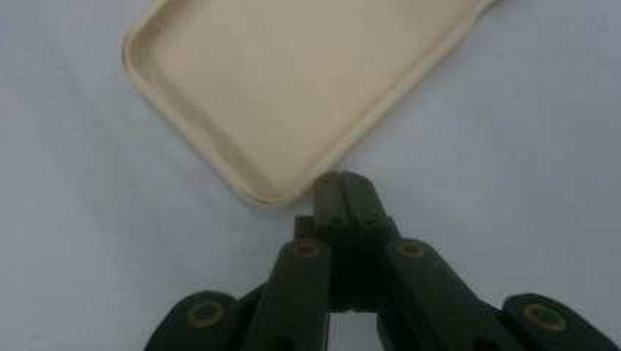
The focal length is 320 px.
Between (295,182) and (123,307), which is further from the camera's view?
(123,307)

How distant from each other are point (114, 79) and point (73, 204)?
0.162 ft

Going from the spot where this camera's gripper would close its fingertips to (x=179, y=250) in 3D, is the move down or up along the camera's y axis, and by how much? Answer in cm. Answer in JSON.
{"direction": "down", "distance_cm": 1.9}

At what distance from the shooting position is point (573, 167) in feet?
0.347

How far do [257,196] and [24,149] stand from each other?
9.2cm

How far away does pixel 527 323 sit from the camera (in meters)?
0.054

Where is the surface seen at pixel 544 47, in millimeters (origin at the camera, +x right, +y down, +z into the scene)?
(79, -43, 106)

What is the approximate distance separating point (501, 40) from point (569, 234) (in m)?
0.070

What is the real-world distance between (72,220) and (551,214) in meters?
0.172

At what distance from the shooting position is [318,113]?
0.112 meters

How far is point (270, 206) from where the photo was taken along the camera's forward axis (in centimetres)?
11.1

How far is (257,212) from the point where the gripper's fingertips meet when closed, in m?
0.028

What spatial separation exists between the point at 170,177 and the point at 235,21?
61 millimetres

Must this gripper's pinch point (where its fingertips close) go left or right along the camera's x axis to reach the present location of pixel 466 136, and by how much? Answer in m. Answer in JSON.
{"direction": "right", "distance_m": 0.045}

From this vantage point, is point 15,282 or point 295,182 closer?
point 295,182

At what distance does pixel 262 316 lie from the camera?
5.3 cm

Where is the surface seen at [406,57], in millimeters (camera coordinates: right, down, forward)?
(34, -41, 109)

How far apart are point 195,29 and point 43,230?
0.313 feet

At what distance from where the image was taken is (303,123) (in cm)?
11.2

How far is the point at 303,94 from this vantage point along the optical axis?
0.367 feet

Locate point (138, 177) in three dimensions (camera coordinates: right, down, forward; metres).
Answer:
(-0.063, 0.000, 0.117)

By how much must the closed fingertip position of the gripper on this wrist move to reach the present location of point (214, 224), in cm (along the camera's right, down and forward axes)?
(-4.3, 0.9, 0.3)

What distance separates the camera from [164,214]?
0.383 ft

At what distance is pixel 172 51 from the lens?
0.114 meters
